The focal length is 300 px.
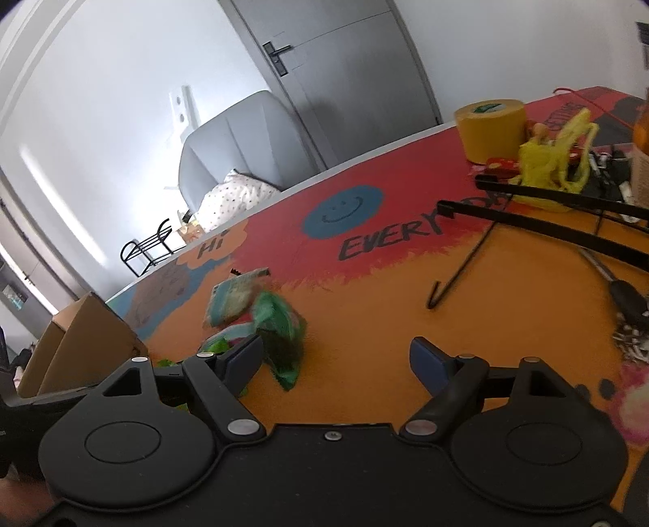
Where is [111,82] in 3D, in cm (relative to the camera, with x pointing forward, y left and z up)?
(130.7, 146.7, 122.5)

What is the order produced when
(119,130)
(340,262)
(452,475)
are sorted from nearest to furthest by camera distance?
1. (452,475)
2. (340,262)
3. (119,130)

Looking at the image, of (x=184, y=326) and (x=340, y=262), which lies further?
(x=184, y=326)

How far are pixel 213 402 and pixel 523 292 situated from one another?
0.561ft

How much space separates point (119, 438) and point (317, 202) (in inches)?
13.46

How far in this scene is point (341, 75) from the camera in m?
1.48

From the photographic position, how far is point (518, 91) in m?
0.68

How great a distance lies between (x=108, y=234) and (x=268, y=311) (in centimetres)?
263.8

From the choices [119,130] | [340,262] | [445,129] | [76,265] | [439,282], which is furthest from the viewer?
[76,265]

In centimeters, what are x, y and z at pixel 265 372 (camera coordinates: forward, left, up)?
(20.3, 4.8, -7.4)

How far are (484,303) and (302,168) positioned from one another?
0.79 metres

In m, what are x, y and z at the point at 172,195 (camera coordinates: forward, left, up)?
(1.701, 1.023, 0.461)

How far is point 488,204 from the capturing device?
22.5 cm

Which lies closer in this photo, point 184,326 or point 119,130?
point 184,326

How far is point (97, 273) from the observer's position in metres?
2.28

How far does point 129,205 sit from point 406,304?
2.39 metres

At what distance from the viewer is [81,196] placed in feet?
5.85

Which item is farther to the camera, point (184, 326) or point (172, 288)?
point (172, 288)

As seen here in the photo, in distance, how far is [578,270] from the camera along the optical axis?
0.14m

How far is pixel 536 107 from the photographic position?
12.47 inches

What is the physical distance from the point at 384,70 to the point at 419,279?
67.63 inches

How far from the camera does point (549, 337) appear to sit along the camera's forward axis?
12.9 cm

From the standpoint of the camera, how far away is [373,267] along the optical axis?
235 millimetres
